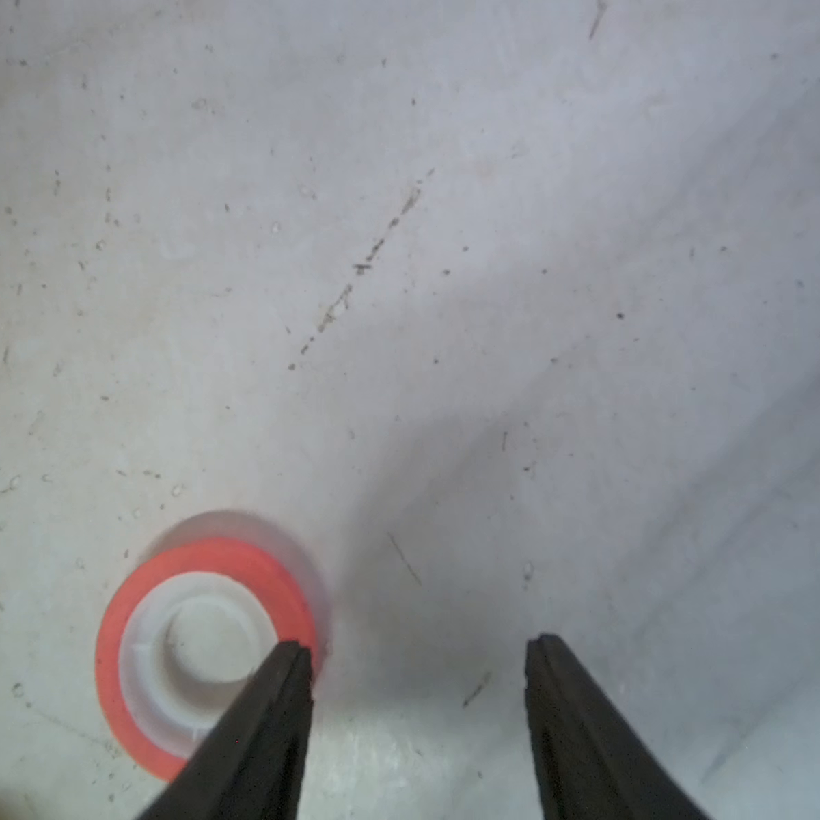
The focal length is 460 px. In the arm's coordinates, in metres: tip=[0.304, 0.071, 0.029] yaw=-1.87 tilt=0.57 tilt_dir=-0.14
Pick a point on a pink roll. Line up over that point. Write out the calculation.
Pink roll: at (198, 557)
Where the gripper would land: (423, 630)
Offset right in the image ≈ -0.053 m
Offset up in the image ≈ 0.017 m
Image right, in the arm's axes = (cos(yaw), sin(yaw)) = (cos(-1.87), sin(-1.87)) = (-0.295, -0.956)
Image up, in the arm's axes = (-sin(yaw), cos(yaw)) = (0.956, -0.295)
Move = offset right * image right + offset up * image up = -0.053 * (-0.295, -0.956) + 0.017 * (0.956, -0.295) = (0.032, 0.046) m
Target = tip + move = (0.304, 0.071) + (0.032, 0.046) = (0.336, 0.117) m
Length of the move = sqrt(0.032^2 + 0.046^2) = 0.056 m
Lined up already (within 0.02 m)? 0.056 >= 0.02, so no
